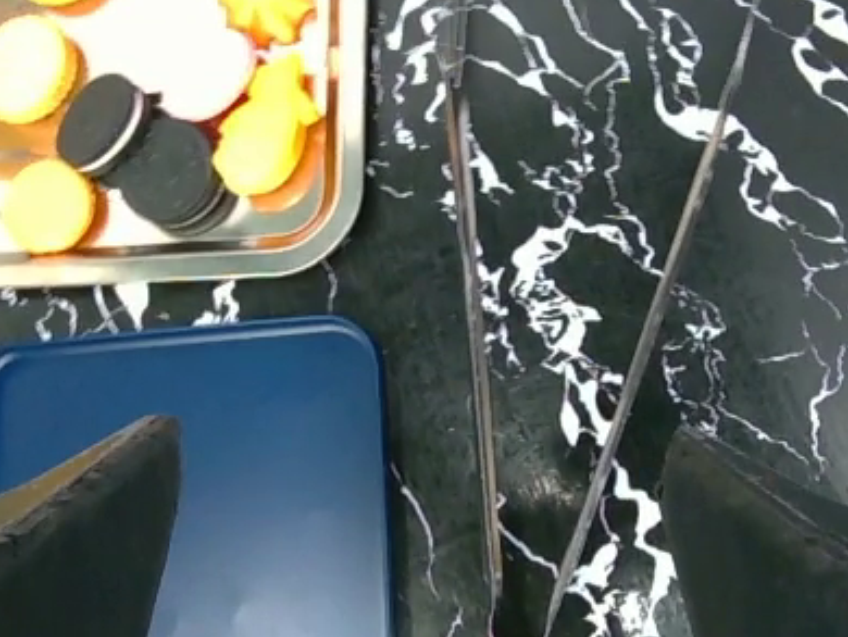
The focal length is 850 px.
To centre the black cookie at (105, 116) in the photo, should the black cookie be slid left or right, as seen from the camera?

right

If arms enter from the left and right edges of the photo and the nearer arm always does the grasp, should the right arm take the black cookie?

no

